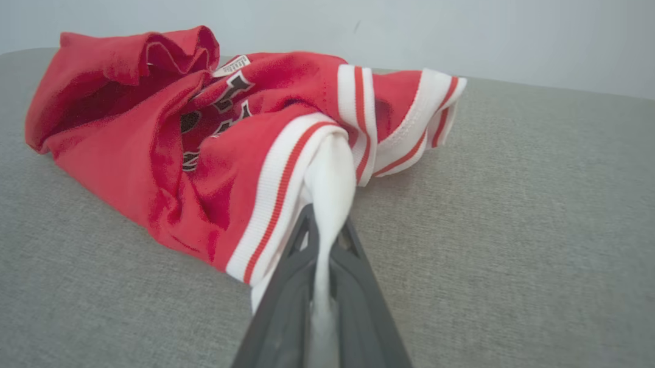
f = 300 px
What distance separates the point at [543, 358] from the camera, in cm? 11.6
What distance separates the point at [111, 121] from the camera, in cm? 18.0
What distance separates the point at [551, 286] from the camera, in cm? 13.8
What distance separates the point at [429, 236] from the camera, in cm? 16.0
What distance separates the point at [548, 156] from the camera, in cm? 20.9
What distance separates the point at [625, 206] from the camera, in cm? 17.4
Looking at this photo, what's the depth of the point at [42, 252], in cm? 16.1
